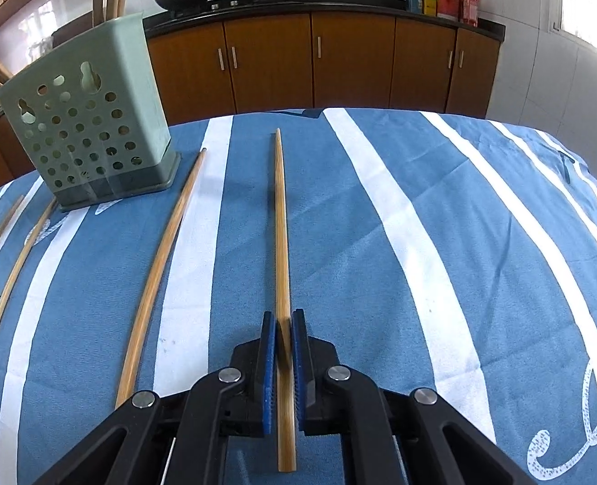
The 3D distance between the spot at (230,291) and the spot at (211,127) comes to 0.203 metres.
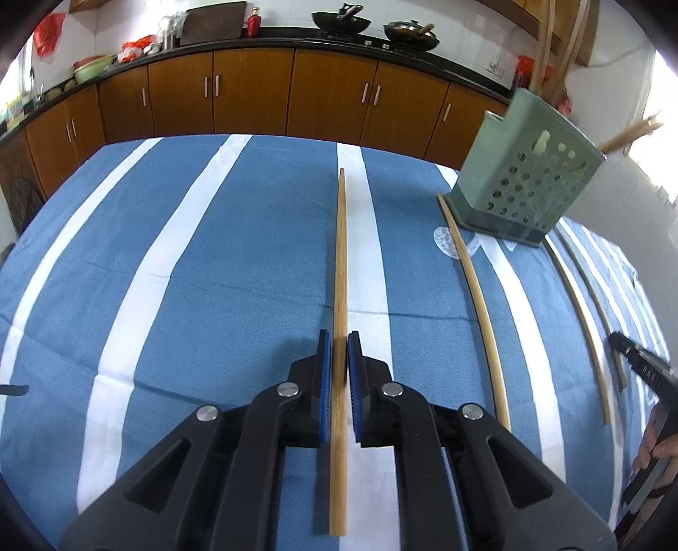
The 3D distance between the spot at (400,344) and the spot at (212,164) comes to 0.224 metres.
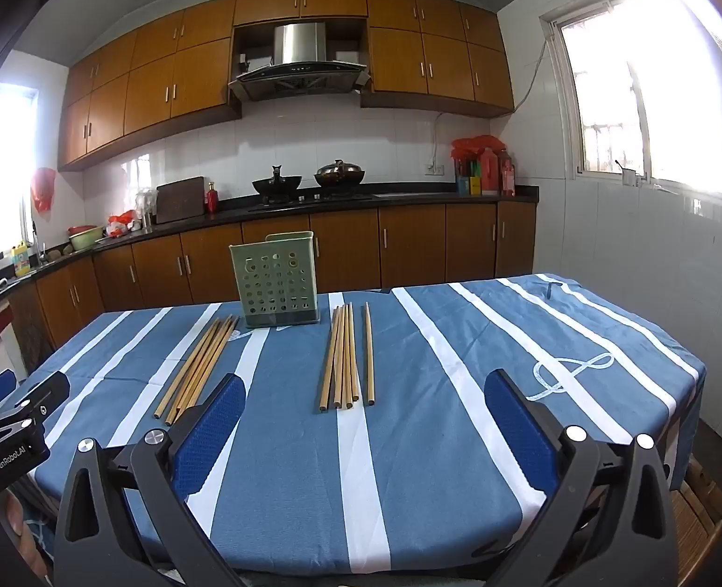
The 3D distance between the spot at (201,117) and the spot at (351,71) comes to 0.982 metres.
